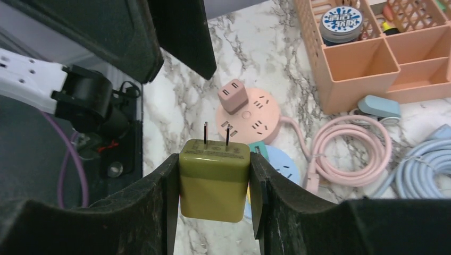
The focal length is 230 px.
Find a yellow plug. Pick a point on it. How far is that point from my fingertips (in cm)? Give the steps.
Where the fingertips would meet: at (216, 157), depth ≈ 14.9 cm
Yellow plug: at (213, 160), depth ≈ 12.6 cm
Ahead = object depth - fingertip depth = 12.6 - 14.9 = -2.3 cm
Right of the fingertips ≈ -0.1 cm
Down from the fingertips ≈ -0.1 cm
Total distance = √(ahead² + right² + down²) = √((-2.3)² + (-0.1)² + (-0.1)²) = 2.3 cm
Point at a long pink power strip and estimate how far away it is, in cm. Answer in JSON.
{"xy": [248, 109], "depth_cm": 38.6}
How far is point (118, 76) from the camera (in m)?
0.53
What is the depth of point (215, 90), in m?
0.46
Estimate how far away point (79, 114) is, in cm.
34.4
